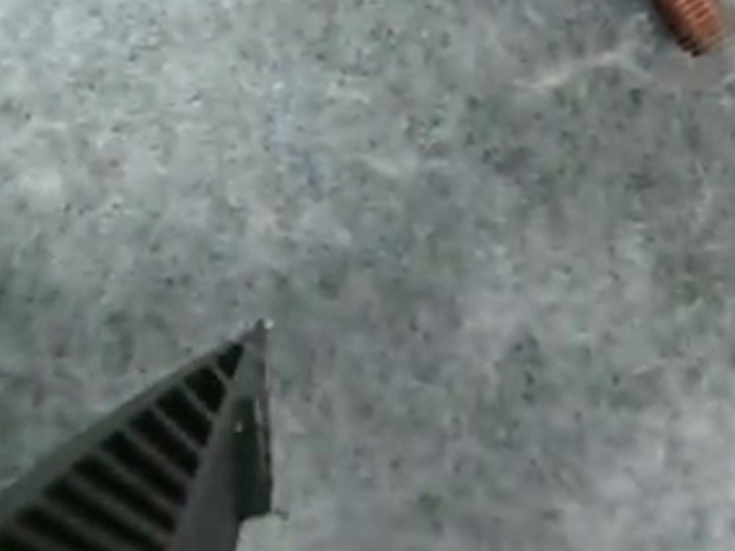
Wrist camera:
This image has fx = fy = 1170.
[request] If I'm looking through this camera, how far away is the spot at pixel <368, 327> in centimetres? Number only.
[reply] 17.0
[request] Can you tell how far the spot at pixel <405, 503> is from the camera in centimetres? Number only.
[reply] 16.5
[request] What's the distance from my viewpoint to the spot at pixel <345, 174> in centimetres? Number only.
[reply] 17.5
